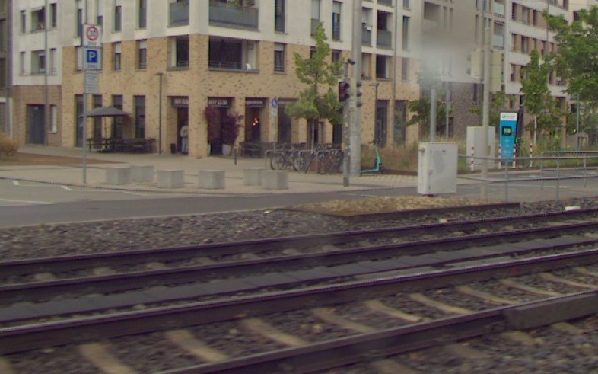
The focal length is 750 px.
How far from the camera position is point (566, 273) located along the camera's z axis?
8.10 meters

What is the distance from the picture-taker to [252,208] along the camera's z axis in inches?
488

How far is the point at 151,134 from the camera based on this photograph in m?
39.7

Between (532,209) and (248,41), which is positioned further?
(248,41)

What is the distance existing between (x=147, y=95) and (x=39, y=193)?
80.1 ft

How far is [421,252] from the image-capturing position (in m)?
8.66

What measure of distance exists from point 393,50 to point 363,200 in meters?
41.4

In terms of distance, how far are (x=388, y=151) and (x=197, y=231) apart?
60.6 ft

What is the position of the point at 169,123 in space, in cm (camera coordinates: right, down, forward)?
(-676, -321, 3891)

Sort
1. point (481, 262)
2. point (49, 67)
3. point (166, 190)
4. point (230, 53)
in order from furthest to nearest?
point (49, 67) → point (230, 53) → point (166, 190) → point (481, 262)

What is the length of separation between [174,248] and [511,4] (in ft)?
229

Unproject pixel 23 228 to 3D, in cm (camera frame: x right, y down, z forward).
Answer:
(-377, 53, 1033)

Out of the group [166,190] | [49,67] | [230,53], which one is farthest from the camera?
[49,67]

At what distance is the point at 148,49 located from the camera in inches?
1551

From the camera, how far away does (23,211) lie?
12749 mm

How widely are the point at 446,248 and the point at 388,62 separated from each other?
45.0 meters

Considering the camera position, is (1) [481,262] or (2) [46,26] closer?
(1) [481,262]

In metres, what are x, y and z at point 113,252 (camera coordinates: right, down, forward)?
(-2.15, 0.72, 8.76)

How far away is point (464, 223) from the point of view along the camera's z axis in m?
12.6

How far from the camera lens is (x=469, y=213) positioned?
496 inches

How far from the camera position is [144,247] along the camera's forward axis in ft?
29.9

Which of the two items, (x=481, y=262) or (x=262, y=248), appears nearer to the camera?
(x=481, y=262)

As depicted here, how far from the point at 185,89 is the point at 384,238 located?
1076 inches
